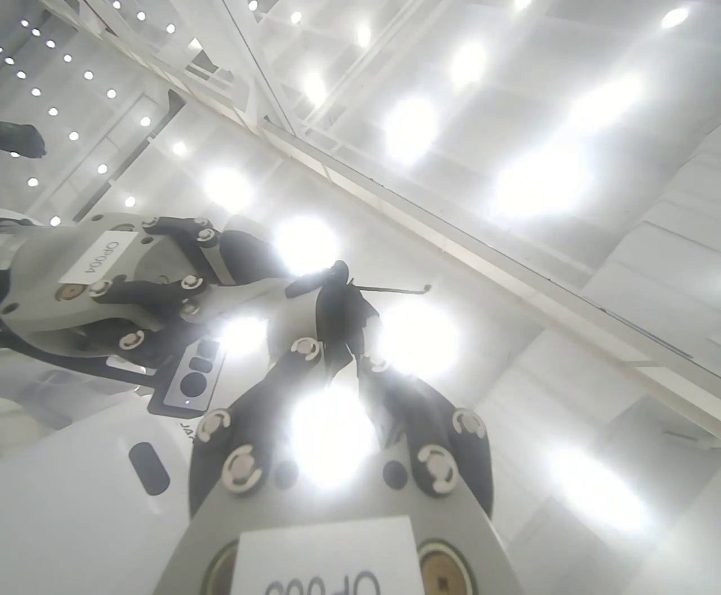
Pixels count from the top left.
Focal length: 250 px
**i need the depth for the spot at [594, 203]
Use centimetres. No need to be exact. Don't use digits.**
Four hundred ten centimetres

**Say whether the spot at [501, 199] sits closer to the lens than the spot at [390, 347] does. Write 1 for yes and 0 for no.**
0

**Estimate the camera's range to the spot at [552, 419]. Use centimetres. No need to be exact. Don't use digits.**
Four hundred eighty centimetres

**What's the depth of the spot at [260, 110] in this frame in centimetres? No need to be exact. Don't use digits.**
Five hundred two centimetres

